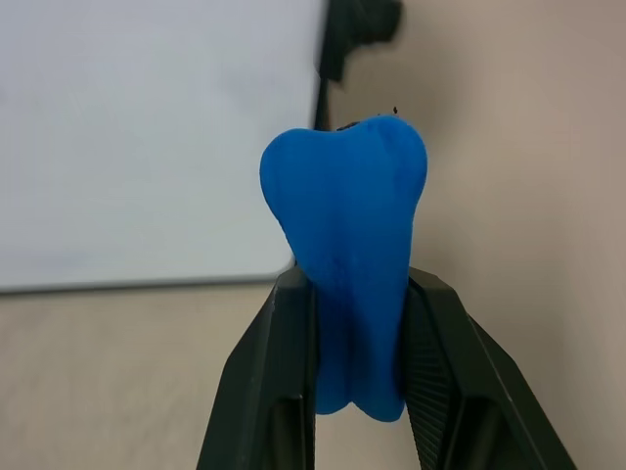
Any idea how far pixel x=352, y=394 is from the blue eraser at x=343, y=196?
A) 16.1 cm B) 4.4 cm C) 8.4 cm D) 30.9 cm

B) 4.4 cm

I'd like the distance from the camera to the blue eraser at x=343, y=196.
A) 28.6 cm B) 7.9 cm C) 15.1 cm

B) 7.9 cm

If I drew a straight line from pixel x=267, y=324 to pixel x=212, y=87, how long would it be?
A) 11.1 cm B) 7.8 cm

B) 7.8 cm

